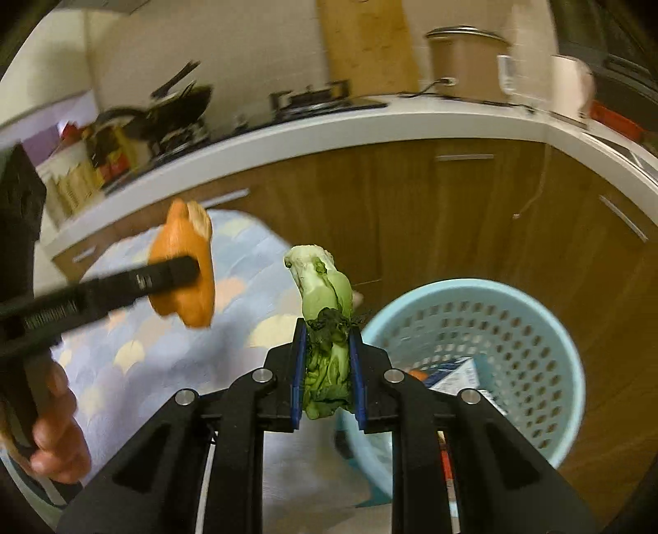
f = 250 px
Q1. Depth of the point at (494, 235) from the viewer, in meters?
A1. About 0.556 meters

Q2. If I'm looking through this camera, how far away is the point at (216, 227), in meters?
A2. About 0.370 meters

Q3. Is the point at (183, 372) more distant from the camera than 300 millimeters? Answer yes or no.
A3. No

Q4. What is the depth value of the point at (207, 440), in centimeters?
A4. About 6.1 centimeters

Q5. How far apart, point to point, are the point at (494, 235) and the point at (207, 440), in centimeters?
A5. About 70.0 centimeters

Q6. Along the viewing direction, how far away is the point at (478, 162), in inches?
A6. About 16.8 inches

